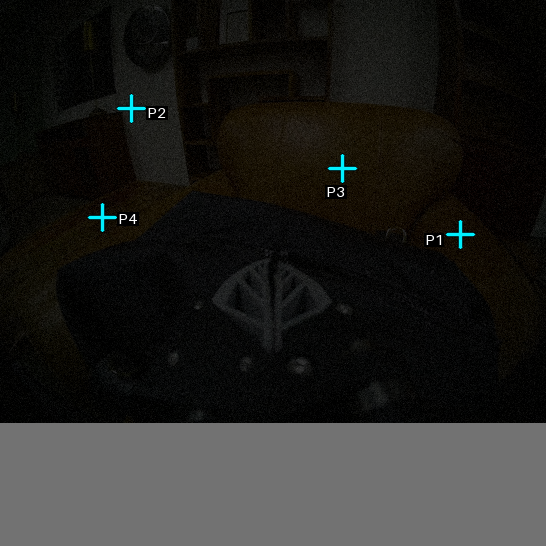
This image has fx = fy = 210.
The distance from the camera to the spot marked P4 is 0.90 m.
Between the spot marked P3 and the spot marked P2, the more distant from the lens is the spot marked P2.
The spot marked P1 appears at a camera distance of 0.42 m.
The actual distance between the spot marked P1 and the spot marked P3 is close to 0.33 m.
